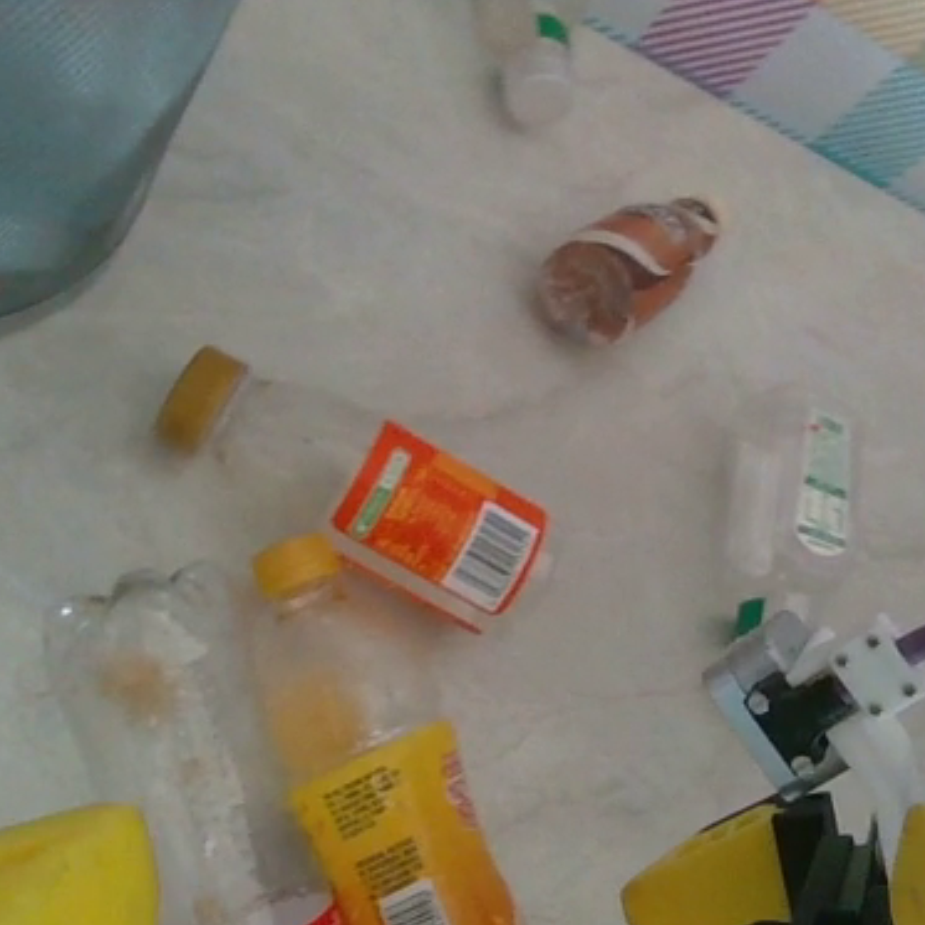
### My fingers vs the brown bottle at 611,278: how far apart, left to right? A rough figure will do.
5 cm to the right

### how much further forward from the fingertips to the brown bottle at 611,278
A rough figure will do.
41 cm

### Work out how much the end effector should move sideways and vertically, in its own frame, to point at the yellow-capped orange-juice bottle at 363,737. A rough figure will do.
5 cm to the left, then 15 cm down

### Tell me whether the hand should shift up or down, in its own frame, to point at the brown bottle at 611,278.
down

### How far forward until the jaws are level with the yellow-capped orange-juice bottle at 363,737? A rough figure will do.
19 cm

